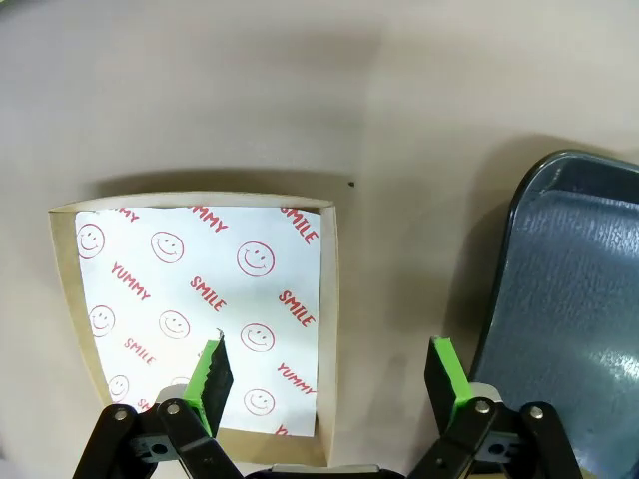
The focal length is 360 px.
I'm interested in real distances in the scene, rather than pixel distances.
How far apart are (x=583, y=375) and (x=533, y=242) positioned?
10.8 cm

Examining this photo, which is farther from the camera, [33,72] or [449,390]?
[33,72]

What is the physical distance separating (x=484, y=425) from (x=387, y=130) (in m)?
0.118

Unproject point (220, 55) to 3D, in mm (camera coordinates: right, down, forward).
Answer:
(-44, -84, 138)

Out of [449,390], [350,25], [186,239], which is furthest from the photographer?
[186,239]

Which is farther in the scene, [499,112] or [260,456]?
[260,456]

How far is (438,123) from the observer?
144 mm

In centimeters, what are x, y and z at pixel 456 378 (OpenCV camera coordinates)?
(4.2, 4.1, 10.3)

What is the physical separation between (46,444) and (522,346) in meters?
0.413

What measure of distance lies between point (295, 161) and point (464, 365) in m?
0.140

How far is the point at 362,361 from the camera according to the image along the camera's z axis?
0.183 meters

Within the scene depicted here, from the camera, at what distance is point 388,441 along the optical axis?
0.204 m

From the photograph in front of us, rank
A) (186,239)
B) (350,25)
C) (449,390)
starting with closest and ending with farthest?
(449,390) → (350,25) → (186,239)

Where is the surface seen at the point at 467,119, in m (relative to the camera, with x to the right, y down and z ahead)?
(0.064, -0.056, 0.142)

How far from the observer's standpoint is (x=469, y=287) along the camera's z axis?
0.167 m

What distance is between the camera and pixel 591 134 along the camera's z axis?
139 millimetres

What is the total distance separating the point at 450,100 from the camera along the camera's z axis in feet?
0.460

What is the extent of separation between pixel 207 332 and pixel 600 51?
254mm

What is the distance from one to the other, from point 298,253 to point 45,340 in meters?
0.196

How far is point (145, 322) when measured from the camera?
0.587 feet

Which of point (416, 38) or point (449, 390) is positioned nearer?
point (449, 390)

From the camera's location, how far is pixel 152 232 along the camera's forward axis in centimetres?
15.9

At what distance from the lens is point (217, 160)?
6.03 inches
